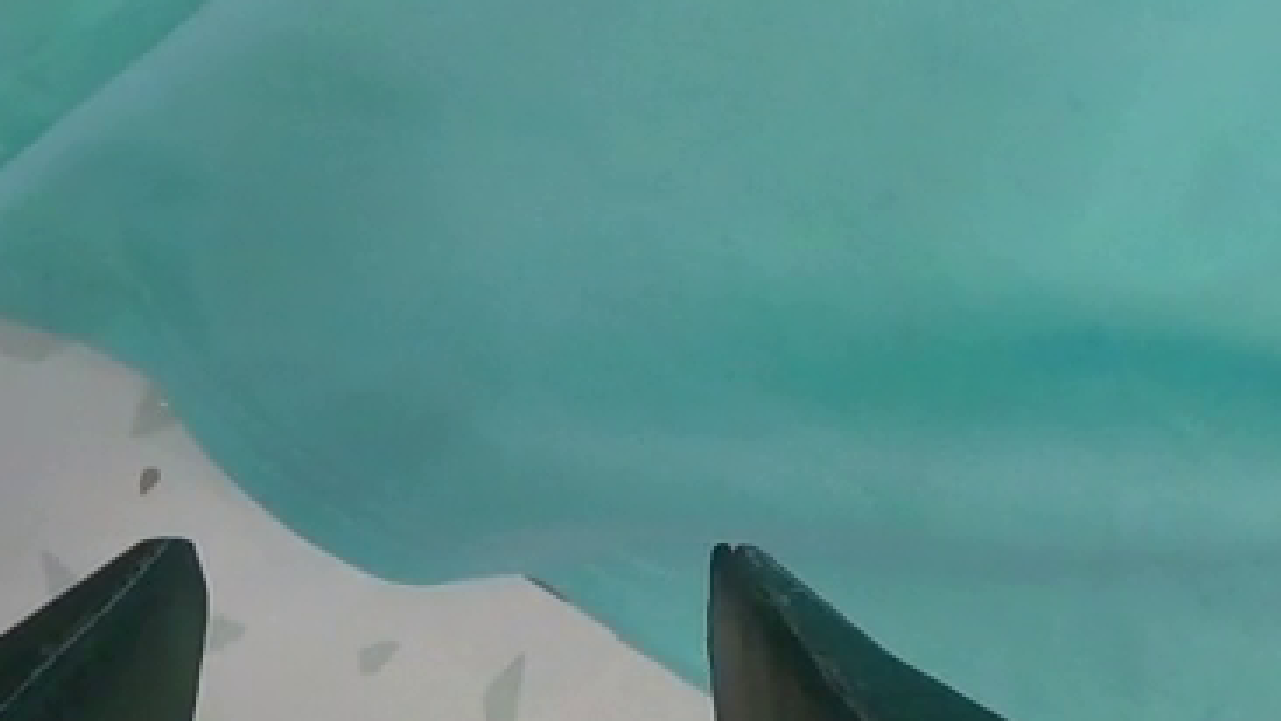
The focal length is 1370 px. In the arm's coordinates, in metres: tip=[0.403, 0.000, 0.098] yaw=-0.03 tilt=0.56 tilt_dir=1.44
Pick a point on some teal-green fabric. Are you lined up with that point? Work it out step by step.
Teal-green fabric: pixel (890, 36)
Where the gripper would land: (438, 343)
Offset right in the picture ≈ 0.073 m
Offset up in the picture ≈ 0.051 m
Picture right, in the arm's axes = (cos(yaw), sin(yaw)) = (cos(-0.03), sin(-0.03)) = (1.000, -0.030)
Picture up, in the arm's axes = (-sin(yaw), cos(yaw)) = (0.030, 1.000)
Move = offset right * picture right + offset up * picture up = 0.073 * (1.000, -0.030) + 0.051 * (0.030, 1.000) = (0.075, 0.049) m
Goal = tip + move = (0.403, 0.000) + (0.075, 0.049) = (0.478, 0.049) m
Distance to move = sqrt(0.075^2 + 0.049^2) = 0.090 m
Lined up (within 0.02 m)? 0.090 >= 0.02, so no
